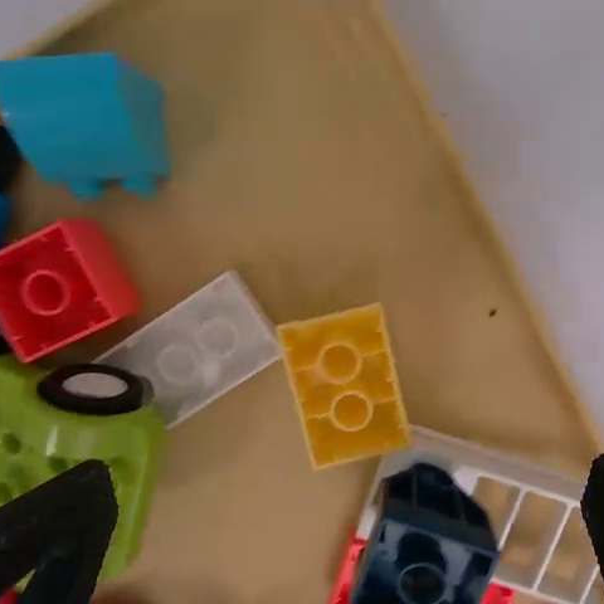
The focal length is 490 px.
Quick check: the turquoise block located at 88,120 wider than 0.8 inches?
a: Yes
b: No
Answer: a
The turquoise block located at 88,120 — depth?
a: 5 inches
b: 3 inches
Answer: a
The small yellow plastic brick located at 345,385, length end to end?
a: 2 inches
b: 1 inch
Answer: a
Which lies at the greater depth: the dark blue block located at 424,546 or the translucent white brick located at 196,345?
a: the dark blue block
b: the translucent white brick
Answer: b
